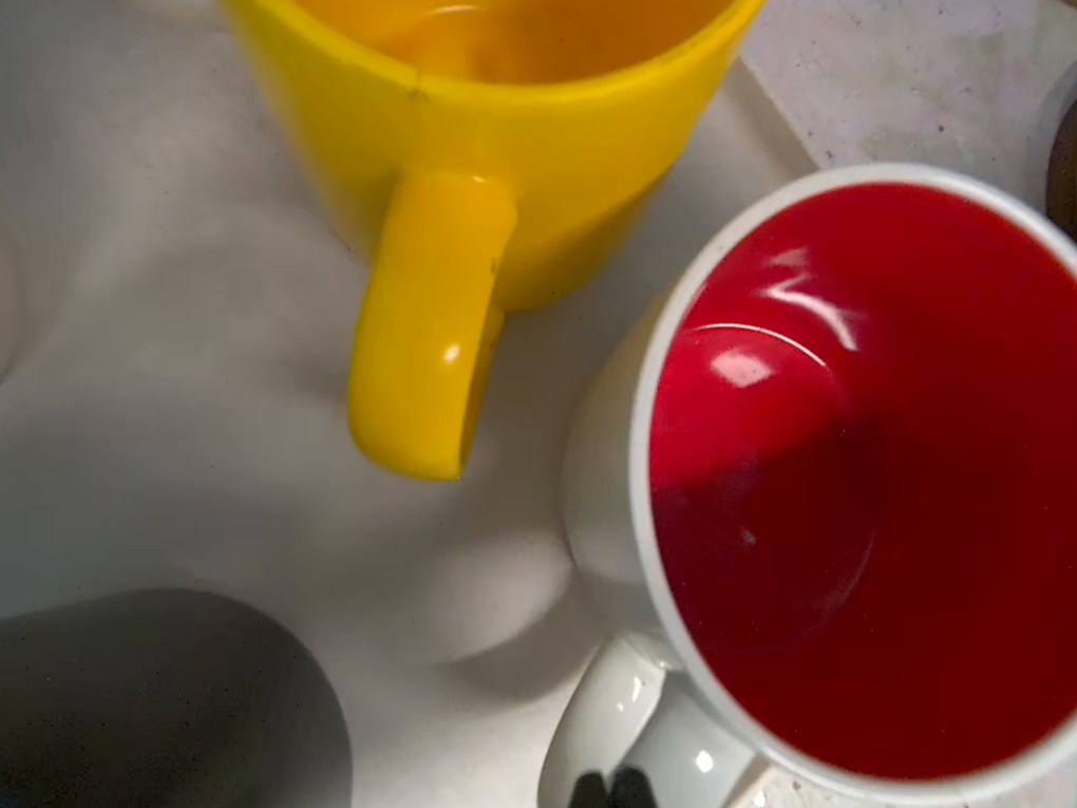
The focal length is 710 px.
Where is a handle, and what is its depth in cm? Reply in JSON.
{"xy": [426, 339], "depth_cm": 8.9}
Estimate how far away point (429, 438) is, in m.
0.094
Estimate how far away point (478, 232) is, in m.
0.091
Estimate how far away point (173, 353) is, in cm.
16.0
